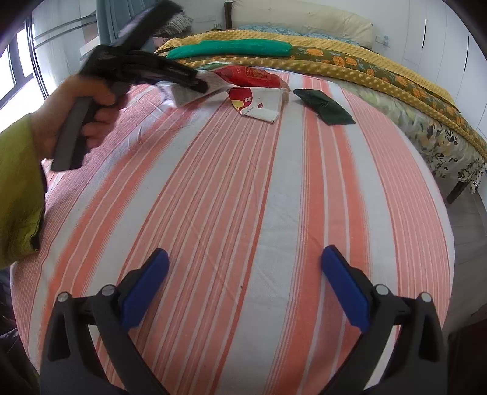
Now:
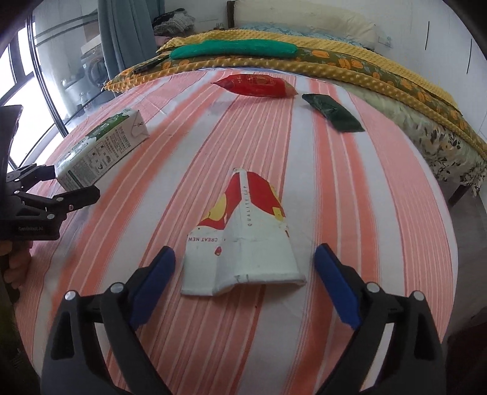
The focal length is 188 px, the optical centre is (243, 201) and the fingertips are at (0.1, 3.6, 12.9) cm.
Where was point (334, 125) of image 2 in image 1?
[325, 118]
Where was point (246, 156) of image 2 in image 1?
[236, 147]
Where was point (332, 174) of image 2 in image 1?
[320, 163]
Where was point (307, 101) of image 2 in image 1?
[298, 96]
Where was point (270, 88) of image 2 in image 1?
[265, 82]
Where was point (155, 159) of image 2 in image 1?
[150, 152]
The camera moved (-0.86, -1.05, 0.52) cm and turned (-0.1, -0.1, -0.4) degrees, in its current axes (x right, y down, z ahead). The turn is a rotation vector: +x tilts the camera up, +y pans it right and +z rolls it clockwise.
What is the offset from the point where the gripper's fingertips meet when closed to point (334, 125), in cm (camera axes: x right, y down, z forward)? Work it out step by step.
Same point in image 1: (325, 118)
Lens distortion: too large to triangulate
Depth ≈ 20.1 cm
Right of the camera ≈ 11.5 cm
Down from the camera ≈ -9.4 cm
From the fingertips = (right, down, depth) − fingertips = (11.5, -9.4, 20.1) − (0.1, 3.6, 12.9) = (11.4, -13.0, 7.2) cm
Between the fingers? no
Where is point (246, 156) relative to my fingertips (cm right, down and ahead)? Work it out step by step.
Same point in image 1: (236, 147)
Lens distortion: small
With the camera's turn undone = (236, 147) rotated by (0.1, 0.1, 0.4) degrees = (237, 147)
Shift in x = 237 − 246 = -9 px, too small to triangulate
Depth ≈ 17.0 cm
Right of the camera = (x − centre x) × depth / focal length = (246 − 243) × 17.0 / 188 = 0.3 cm
Down from the camera = (y − centre y) × depth / focal length = (156 − 201) × 17.0 / 188 = -4.1 cm
From the fingertips = (right, down, depth) − fingertips = (0.3, -4.1, 17.0) − (0.1, 3.6, 12.9) = (0.2, -7.7, 4.1) cm
Between the fingers? no
